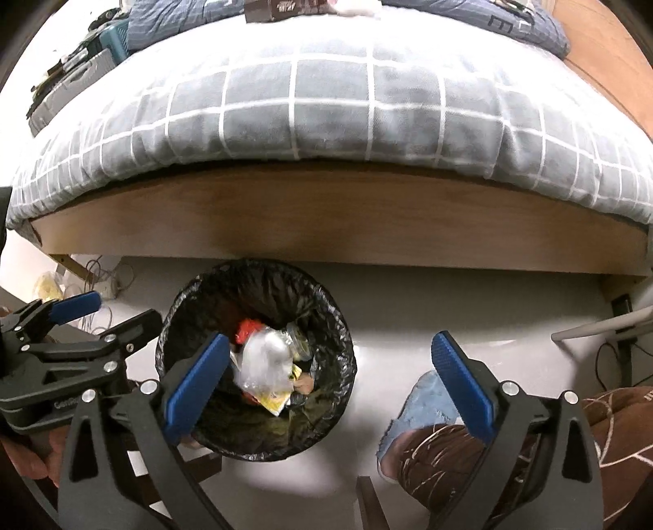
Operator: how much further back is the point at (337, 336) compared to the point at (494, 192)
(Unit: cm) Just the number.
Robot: 10.6
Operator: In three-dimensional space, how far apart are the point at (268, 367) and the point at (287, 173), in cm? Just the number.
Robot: 32.6
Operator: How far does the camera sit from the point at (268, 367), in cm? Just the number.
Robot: 39.5
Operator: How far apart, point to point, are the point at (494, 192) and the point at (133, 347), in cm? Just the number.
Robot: 30.0
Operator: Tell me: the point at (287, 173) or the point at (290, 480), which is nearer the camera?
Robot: point at (287, 173)
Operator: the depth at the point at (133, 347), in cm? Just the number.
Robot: 10.2
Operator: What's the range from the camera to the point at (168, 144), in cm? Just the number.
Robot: 14.4
